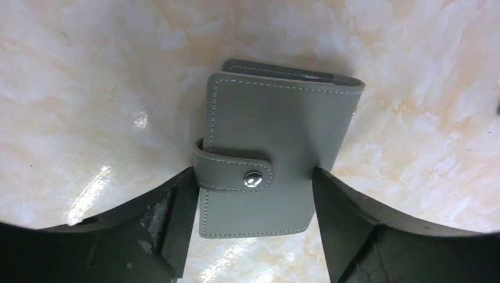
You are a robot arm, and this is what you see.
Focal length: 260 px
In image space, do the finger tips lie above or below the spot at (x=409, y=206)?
Above
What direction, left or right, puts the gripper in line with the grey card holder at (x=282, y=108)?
Right
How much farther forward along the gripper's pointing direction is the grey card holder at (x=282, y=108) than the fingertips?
Around 0.7cm
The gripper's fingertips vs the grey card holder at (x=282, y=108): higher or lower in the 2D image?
Lower
